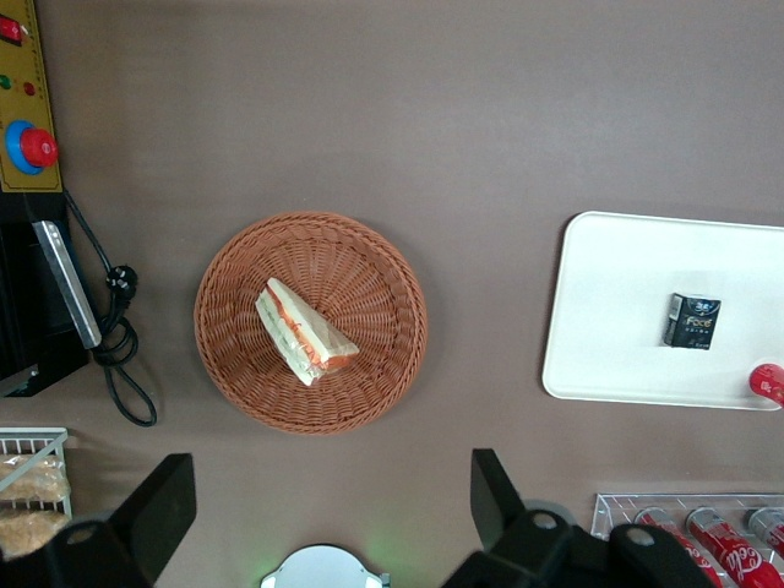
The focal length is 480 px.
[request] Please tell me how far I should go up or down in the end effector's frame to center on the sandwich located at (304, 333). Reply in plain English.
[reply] For the arm to point straight at the sandwich located at (304, 333), its up/down shift in gripper coordinates is 2.0 inches down.
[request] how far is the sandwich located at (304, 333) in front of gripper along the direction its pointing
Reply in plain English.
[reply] The forward distance from the fingertips along the gripper's axis to the sandwich located at (304, 333) is 15.3 inches.
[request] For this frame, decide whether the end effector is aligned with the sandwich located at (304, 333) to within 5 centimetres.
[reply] no
